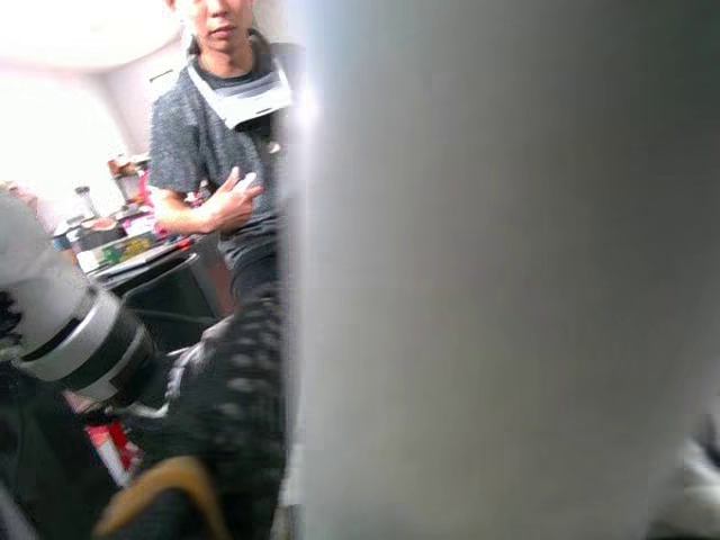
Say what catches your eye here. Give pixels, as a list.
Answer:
- grey shirt (219,135)

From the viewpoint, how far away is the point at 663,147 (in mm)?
60

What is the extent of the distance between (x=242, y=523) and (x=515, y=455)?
41 millimetres

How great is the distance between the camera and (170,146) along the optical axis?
101.5cm

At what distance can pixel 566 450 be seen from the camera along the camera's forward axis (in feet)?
0.21

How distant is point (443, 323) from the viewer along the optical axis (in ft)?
0.20

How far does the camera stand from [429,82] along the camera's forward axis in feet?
0.20

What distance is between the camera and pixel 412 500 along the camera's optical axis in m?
0.07

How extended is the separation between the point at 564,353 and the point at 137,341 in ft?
0.94

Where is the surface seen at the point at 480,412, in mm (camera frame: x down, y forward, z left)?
(20, 63, -16)

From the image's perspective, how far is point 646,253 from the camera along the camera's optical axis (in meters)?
0.06

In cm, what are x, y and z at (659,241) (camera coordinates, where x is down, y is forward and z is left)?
(-0.3, 6.3, -4.1)

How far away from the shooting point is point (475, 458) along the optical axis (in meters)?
0.07

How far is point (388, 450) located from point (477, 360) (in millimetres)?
19
